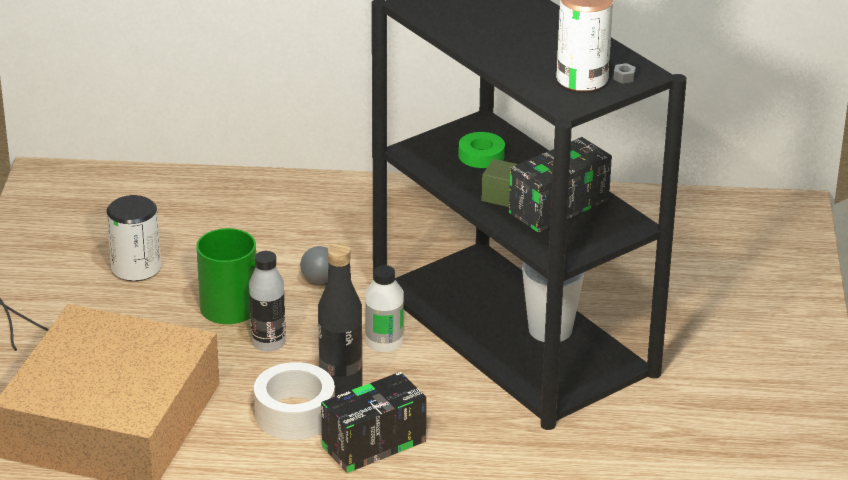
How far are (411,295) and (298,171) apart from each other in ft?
1.298

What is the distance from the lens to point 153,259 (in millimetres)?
3340

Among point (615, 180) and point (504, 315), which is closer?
point (504, 315)

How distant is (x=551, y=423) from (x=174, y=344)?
0.524 meters

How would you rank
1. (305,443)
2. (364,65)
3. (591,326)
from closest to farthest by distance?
1. (305,443)
2. (591,326)
3. (364,65)

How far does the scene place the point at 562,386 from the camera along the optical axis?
3.132 m

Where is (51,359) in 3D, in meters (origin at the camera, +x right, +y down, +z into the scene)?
(-0.502, 0.161, 3.043)

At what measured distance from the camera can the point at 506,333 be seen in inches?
127.25

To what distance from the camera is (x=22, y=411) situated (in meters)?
2.951

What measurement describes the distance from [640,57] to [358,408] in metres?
0.591

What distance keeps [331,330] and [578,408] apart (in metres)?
0.358

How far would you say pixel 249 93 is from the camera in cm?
353.7

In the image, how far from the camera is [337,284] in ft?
9.939

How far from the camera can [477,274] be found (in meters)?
3.352

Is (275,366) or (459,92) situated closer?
(275,366)

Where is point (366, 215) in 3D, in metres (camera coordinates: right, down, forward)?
(-0.089, -0.038, 3.500)

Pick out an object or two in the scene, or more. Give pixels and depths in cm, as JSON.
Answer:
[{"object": "box", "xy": [373, 421], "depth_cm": 297.0}]

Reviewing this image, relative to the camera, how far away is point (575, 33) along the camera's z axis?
9.263 ft
